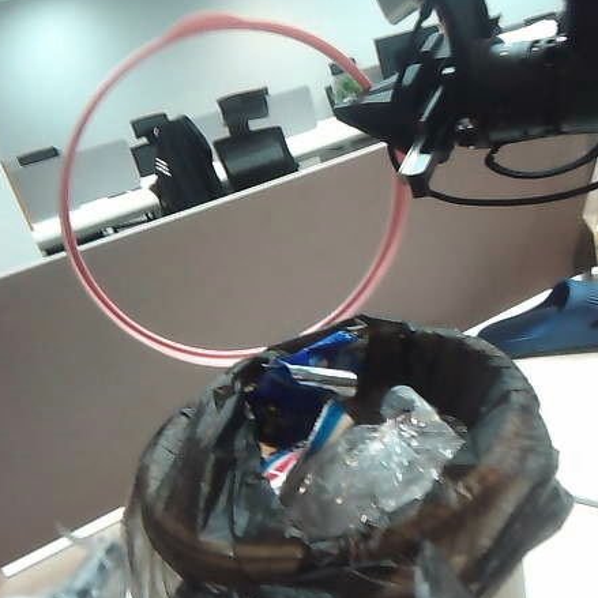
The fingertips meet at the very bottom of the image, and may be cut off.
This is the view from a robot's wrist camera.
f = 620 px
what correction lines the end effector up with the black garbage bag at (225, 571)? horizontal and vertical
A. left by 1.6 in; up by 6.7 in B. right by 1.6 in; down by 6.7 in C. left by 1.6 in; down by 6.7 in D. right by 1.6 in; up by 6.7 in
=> C
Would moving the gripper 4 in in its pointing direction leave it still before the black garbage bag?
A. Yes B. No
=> A
